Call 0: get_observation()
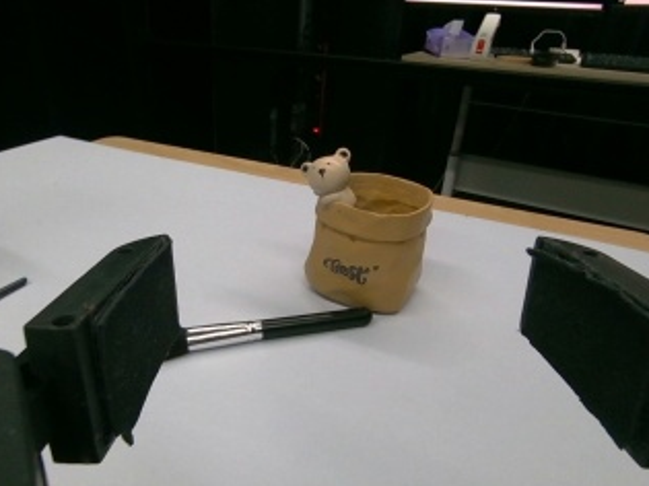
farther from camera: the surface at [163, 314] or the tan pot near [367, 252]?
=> the tan pot near [367, 252]
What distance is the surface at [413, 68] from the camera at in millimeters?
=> around 1092 mm
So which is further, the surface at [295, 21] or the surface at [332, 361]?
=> the surface at [295, 21]
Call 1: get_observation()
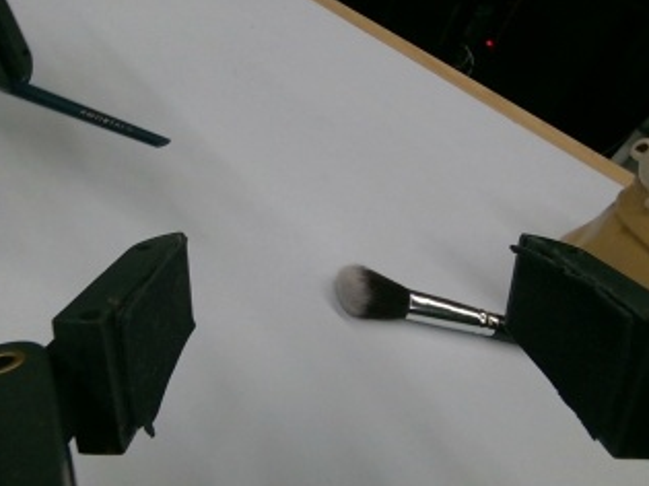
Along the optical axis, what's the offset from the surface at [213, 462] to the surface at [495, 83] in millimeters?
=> around 1731 mm
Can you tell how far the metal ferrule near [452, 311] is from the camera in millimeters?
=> around 221 mm
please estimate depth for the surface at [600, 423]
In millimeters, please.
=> around 76 mm
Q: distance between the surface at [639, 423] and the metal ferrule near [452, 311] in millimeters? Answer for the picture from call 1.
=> around 151 mm
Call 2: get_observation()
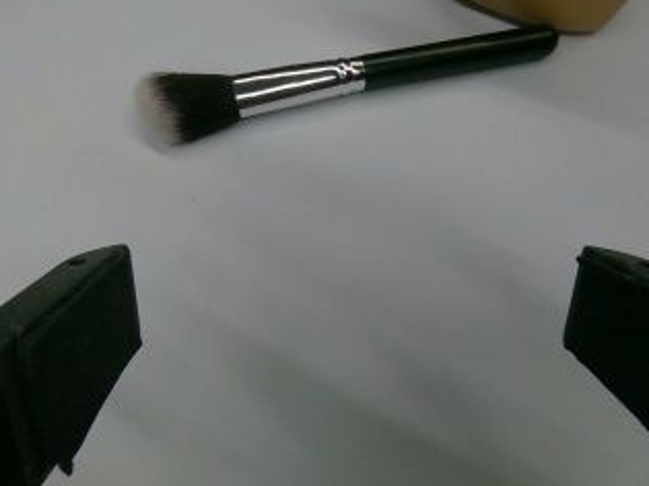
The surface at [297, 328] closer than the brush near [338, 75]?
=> yes
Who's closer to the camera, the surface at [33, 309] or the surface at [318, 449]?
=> the surface at [33, 309]
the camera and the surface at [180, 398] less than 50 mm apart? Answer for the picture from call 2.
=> no
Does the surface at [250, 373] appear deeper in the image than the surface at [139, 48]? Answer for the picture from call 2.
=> no
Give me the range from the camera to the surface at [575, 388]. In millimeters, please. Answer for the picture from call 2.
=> around 126 mm
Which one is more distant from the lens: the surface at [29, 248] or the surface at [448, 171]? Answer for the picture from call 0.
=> the surface at [448, 171]
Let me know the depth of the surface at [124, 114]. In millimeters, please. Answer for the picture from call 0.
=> around 1528 mm
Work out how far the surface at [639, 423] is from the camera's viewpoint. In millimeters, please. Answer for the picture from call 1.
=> around 71 mm
